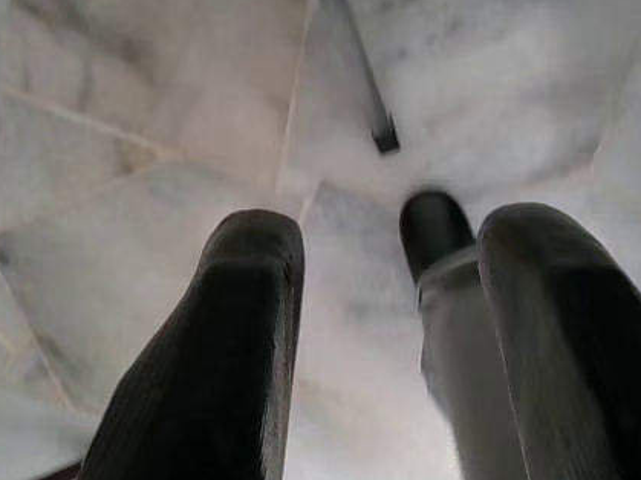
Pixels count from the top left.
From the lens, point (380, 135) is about 59.5 centimetres away.
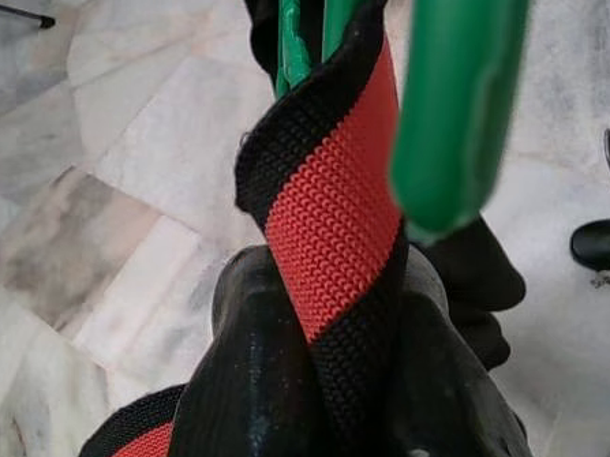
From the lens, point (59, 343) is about 104.9 centimetres away.
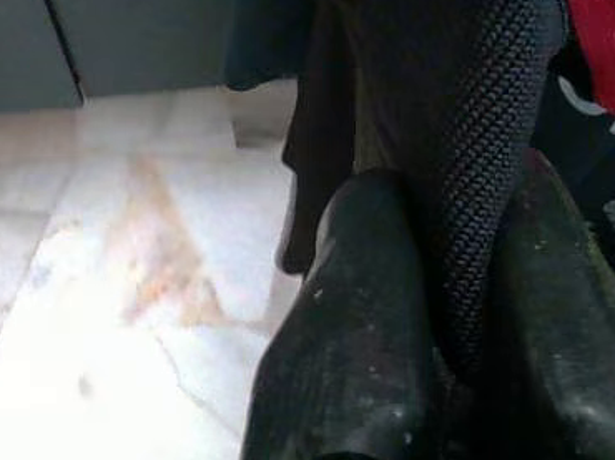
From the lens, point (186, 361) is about 83.8 centimetres away.
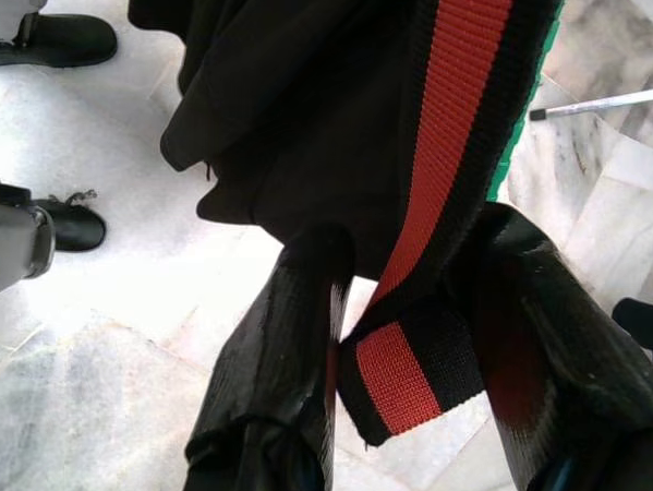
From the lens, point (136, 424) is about 70.4 centimetres away.
